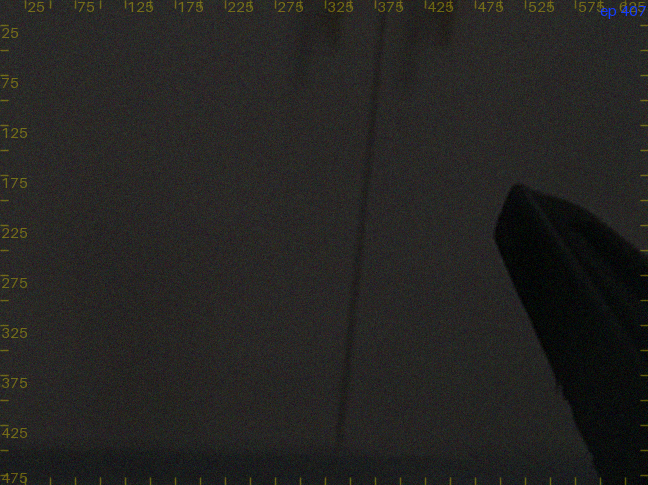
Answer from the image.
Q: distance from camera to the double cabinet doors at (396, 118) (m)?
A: Approximately 0.688 meters
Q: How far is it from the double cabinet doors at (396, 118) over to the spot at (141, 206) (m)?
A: Approximately 0.224 meters
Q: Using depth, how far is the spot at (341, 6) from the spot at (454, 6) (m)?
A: Approximately 0.081 meters
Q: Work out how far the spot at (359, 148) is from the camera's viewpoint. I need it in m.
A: Approximately 0.699 meters
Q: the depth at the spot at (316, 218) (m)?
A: Approximately 0.728 meters
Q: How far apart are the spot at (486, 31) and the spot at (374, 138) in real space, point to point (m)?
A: Approximately 0.116 meters
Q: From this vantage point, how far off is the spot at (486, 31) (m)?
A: Approximately 0.661 meters
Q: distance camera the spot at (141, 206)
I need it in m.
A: Approximately 0.699 meters
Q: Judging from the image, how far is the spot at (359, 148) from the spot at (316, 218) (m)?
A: Approximately 0.073 meters
